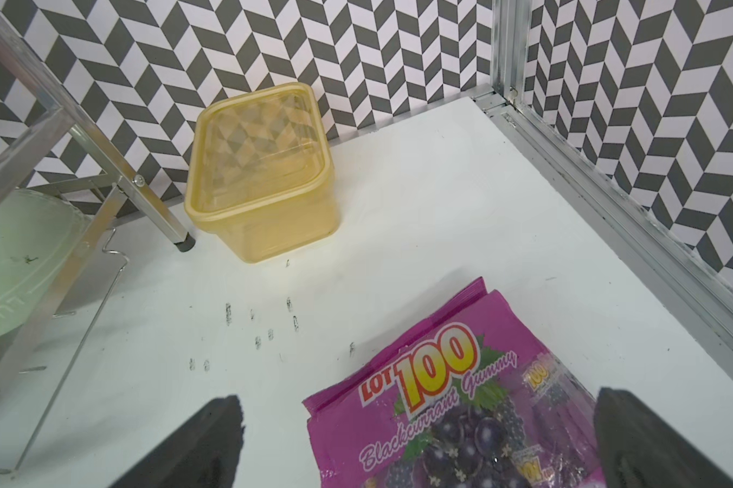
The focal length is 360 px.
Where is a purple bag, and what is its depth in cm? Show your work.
Pixel: (458, 425)
Edge pixels: (315, 394), (588, 394)
Size in the image = 588 - 315 = 273 px
True size ≈ 14.4 cm
Depth = focal length · true size / size in the image = 360 · 14.4 / 273 = 19.0 cm
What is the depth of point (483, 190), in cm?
34.9
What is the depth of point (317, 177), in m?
0.28
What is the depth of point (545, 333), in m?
0.26
